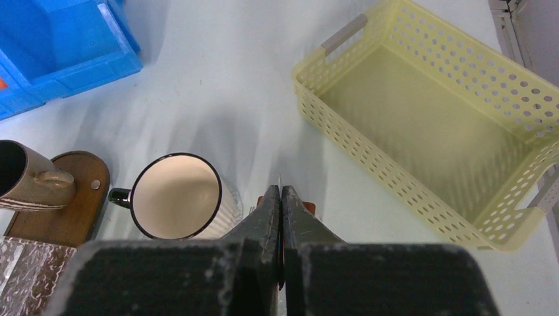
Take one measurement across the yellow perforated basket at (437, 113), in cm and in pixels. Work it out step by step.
Real size ≈ 21.2 cm
Opposite edges: (383, 184), (497, 52)
Size in the image = √((497 - 383)² + (184 - 52)²) = 174 px
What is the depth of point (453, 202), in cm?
34.7
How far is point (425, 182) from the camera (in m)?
0.36
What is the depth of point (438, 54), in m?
0.39
